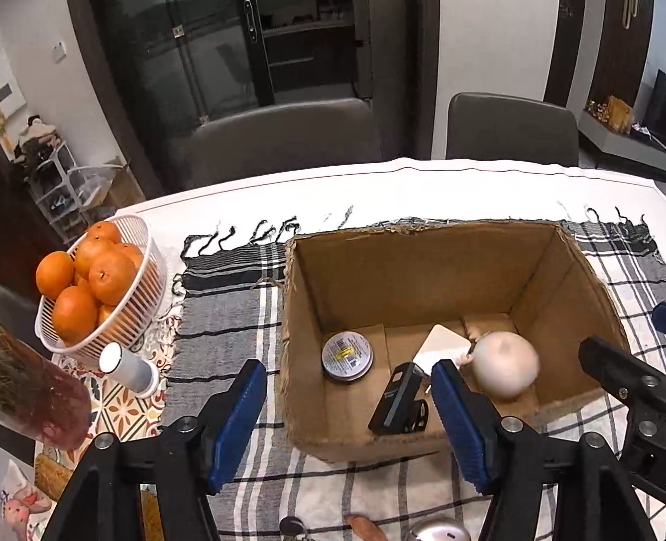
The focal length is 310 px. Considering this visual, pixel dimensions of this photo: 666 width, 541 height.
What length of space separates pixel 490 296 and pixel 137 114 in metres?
1.733

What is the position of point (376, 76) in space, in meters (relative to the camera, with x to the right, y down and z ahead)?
(0.202, -0.967, 1.294)

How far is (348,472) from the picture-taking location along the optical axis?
0.792 ft

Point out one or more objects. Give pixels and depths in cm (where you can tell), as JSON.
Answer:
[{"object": "small white bottle", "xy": [128, 372], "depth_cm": 27.5}, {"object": "open cardboard box", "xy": [302, 327]}, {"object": "white square charger", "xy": [439, 347], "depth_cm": 28.2}, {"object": "round peach night light", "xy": [504, 364], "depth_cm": 23.7}, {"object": "round tin", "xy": [348, 357], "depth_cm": 28.5}]

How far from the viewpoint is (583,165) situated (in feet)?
5.699

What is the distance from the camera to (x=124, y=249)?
0.396 metres

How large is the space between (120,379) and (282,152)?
46.9 centimetres

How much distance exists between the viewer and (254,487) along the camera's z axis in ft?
0.777

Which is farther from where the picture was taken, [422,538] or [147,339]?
[147,339]

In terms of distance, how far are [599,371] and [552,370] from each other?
0.584 ft

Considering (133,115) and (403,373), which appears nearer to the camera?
(403,373)

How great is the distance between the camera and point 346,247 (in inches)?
8.97

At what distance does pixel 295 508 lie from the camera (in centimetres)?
22.2

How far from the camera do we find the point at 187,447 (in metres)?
0.068

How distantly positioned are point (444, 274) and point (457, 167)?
35.4 centimetres

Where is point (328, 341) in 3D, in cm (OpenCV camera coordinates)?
(-0.5, 7.1, 30.2)

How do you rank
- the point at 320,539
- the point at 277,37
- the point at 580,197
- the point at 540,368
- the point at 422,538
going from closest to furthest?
the point at 422,538, the point at 320,539, the point at 540,368, the point at 580,197, the point at 277,37

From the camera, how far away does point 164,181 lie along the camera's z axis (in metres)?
1.575
